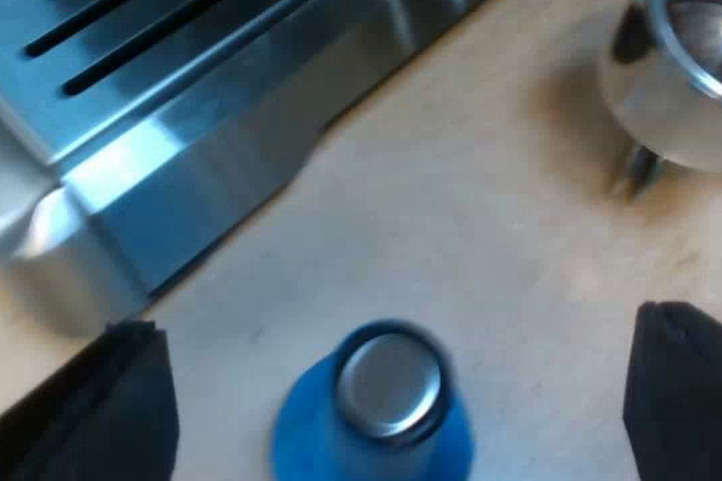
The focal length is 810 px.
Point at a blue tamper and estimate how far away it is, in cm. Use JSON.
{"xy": [371, 421], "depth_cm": 14.8}
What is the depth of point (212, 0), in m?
0.214
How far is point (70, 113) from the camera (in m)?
0.190
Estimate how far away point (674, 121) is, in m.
0.206
